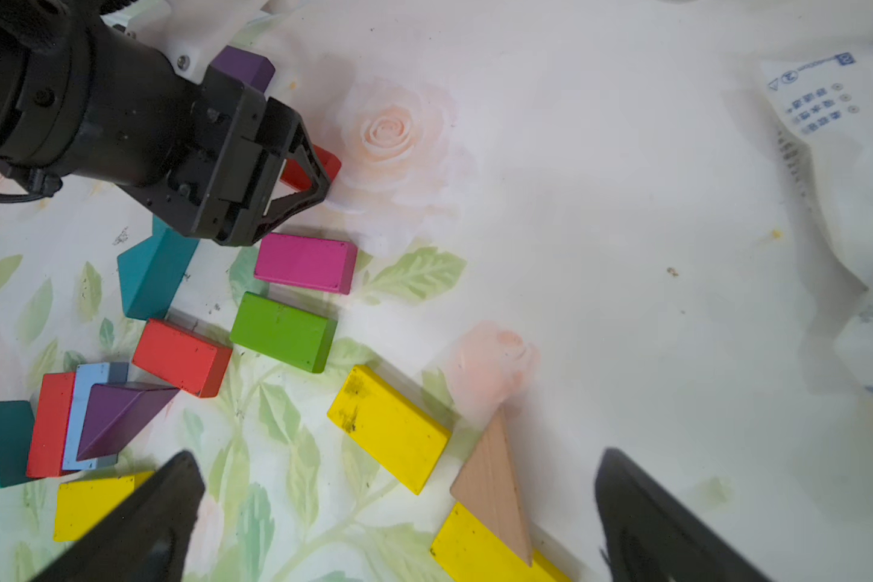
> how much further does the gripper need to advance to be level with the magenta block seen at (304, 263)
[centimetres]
14.8 cm.
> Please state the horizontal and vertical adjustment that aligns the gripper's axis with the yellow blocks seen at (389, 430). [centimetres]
Left by 0.5 cm, down by 8.5 cm.
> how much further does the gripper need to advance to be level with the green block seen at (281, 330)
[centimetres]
12.5 cm.
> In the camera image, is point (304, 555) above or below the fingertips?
Below.
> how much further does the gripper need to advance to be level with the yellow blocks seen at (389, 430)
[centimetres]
8.0 cm.
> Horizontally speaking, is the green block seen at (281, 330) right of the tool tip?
Nope.
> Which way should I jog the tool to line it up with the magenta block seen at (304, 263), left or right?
Left.
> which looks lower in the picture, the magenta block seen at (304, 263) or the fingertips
The fingertips.
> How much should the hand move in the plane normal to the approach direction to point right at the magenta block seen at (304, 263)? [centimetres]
Left by 5.7 cm, down by 3.5 cm.
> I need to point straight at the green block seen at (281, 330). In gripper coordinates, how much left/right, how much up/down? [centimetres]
Left by 6.8 cm, down by 6.3 cm.
